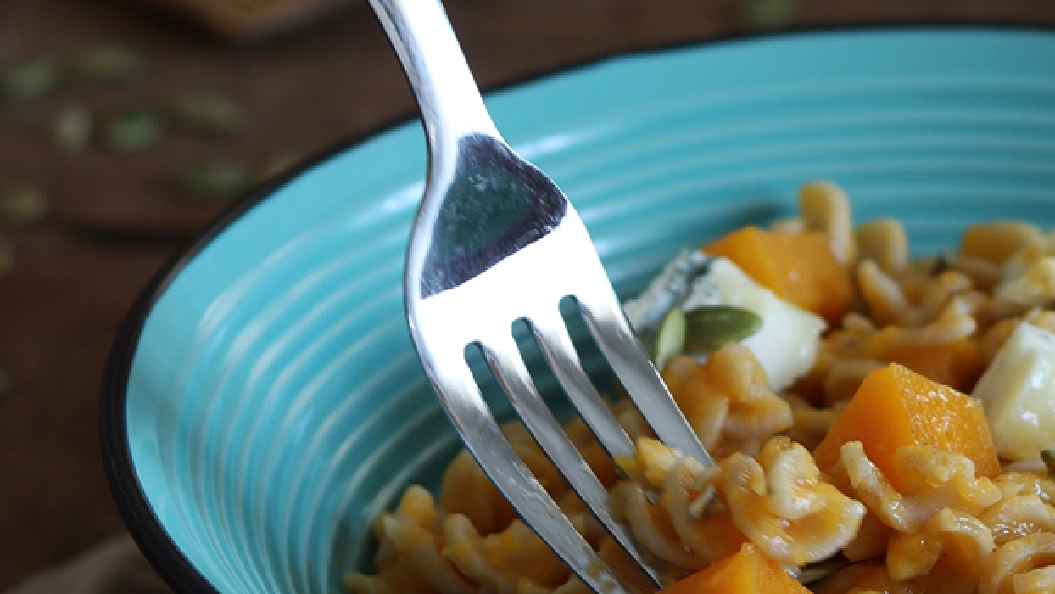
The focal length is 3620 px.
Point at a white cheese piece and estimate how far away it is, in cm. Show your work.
Location: (730, 287)
Edge pixels: (655, 280), (816, 347)
Size in pixels = sqrt((816 - 655)^2 + (347 - 280)^2) = 174 px
Real size ≈ 2.2 cm
Depth = focal length * real size / size in pixels = 3620 * 2.2 / 174 = 45.8 cm
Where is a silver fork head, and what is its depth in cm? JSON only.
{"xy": [499, 258], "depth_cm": 42.7}
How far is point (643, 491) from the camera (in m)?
0.419
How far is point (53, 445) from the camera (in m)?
0.517
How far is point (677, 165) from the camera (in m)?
0.487
